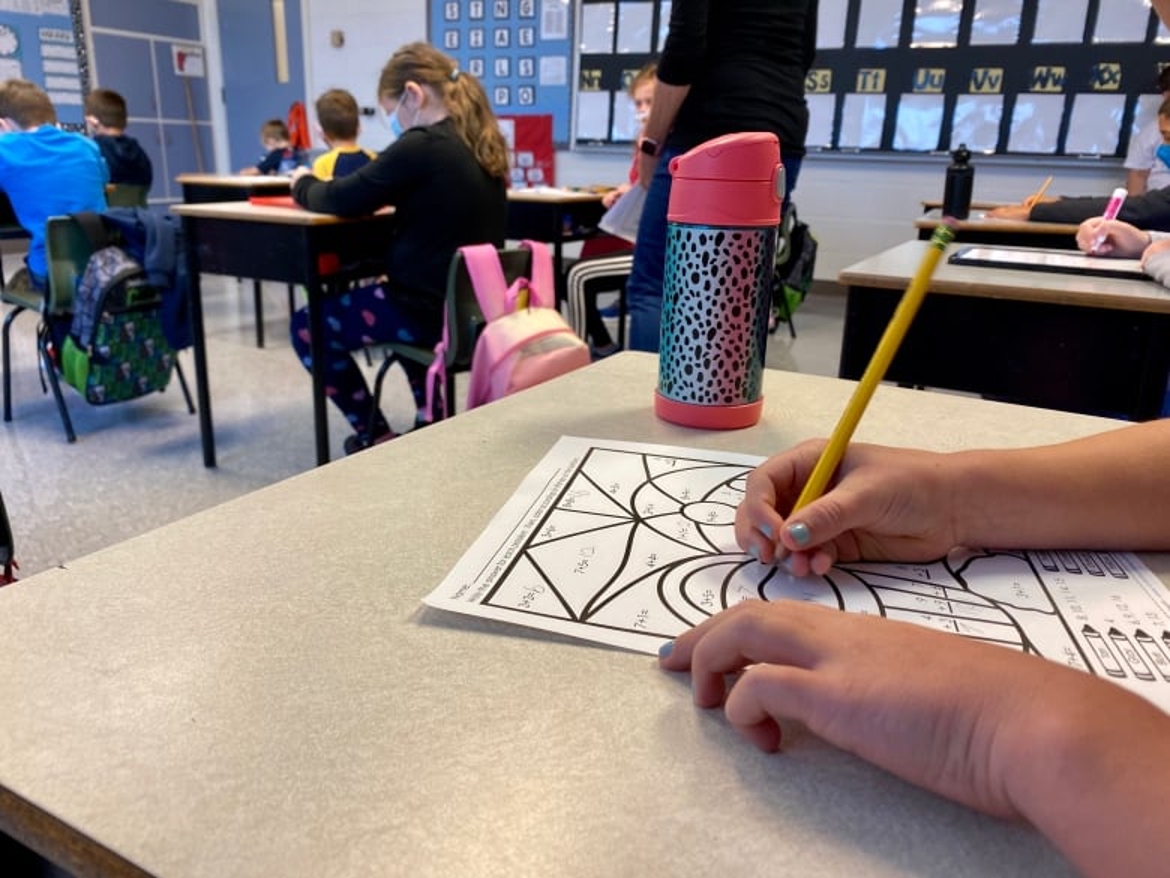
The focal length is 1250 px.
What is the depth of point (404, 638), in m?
0.89
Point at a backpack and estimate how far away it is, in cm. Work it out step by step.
Pixel: (114, 326)
Endpoints: (98, 215), (123, 399)
Apparent size = √((123 − 98)² + (399 − 215)²) = 186 px
True size ≈ 40.6 cm
Depth = focal length × true size / apparent size = 1250 × 40.6 / 186 = 272.8 cm
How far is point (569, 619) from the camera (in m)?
0.91
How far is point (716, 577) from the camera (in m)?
0.94
